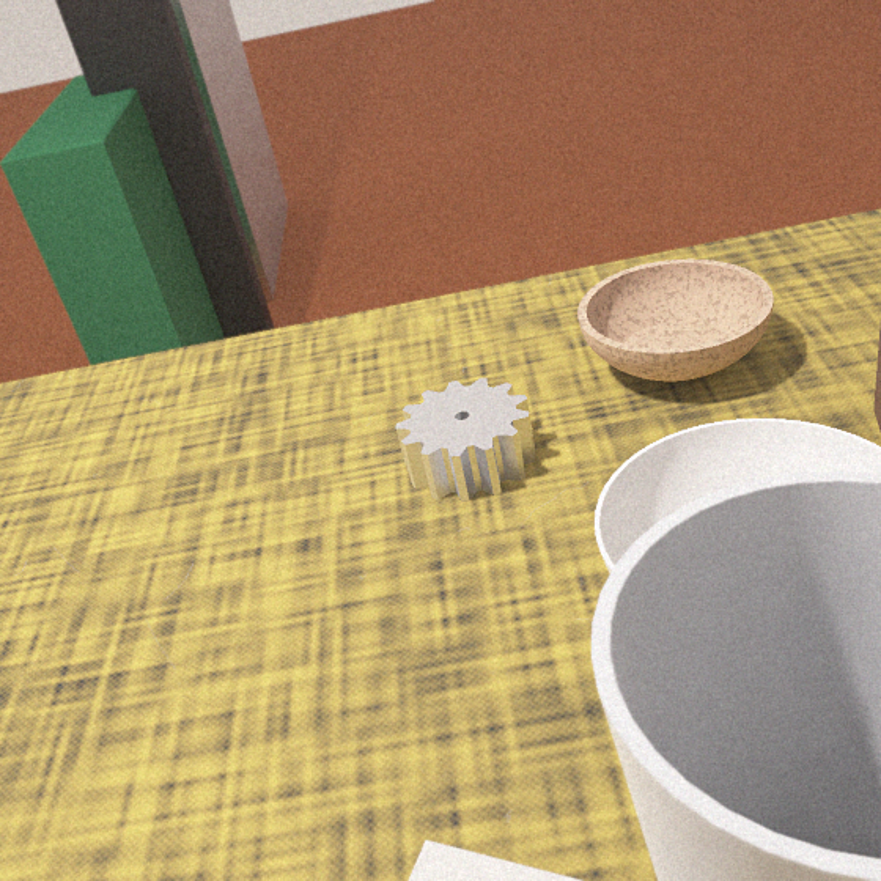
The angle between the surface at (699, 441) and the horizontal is 78°.
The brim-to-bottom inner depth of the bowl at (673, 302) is 22 millimeters.
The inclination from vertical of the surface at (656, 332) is 89°.
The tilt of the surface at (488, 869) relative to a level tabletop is 0°.
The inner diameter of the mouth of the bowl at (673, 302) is 73 millimeters.
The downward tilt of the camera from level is 35°.
